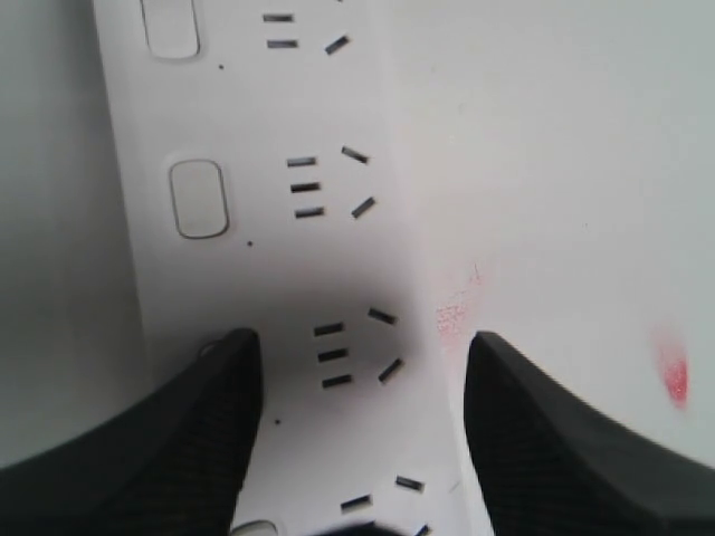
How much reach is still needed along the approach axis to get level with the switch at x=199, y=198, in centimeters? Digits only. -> 1.9
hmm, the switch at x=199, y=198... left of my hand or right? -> left
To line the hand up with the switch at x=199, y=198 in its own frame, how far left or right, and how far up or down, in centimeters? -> left by 3.6, up by 4.0
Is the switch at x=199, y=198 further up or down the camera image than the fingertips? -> up
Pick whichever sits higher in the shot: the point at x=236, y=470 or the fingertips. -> the fingertips
